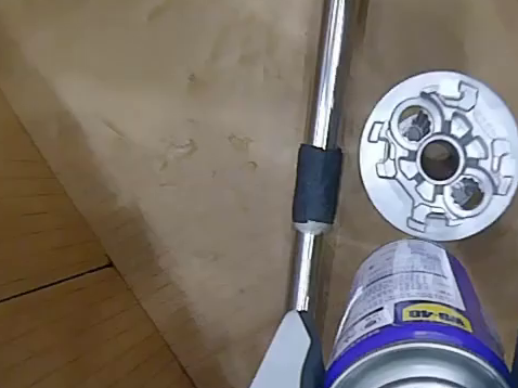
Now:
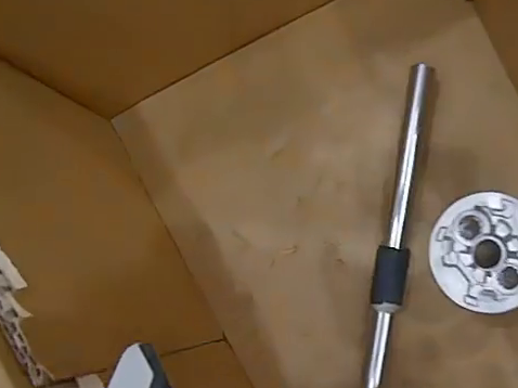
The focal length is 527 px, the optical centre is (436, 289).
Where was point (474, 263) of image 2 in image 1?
[420, 174]
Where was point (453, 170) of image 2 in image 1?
[397, 37]
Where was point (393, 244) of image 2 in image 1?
[319, 142]
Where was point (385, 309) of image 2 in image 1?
[310, 229]
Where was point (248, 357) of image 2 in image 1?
[145, 281]
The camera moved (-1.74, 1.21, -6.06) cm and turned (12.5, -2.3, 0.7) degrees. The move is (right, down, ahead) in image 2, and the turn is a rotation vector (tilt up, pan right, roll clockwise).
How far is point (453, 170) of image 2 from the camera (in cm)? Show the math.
In image 1: (397, 37)
Lens distortion: too large to triangulate
Estimated depth ≈ 30.7 cm
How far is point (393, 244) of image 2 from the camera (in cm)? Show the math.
In image 1: (319, 142)
Lens distortion: small
With the camera's turn undone = (319, 142) rotated by (-12.5, 2.3, -0.7) degrees = (344, 263)
Shift in x = 344 - 393 = -49 px
Pixels from centre = 344 - 436 = -92 px
Depth = (focal length * move right - pixels from centre * move ahead) / shift = (527 * (-1.74) - (-92) * (-6.06)) / (-49) = (-916.98 - 557.52) / (-49) = -1474.5 / (-49) = 30.1 cm
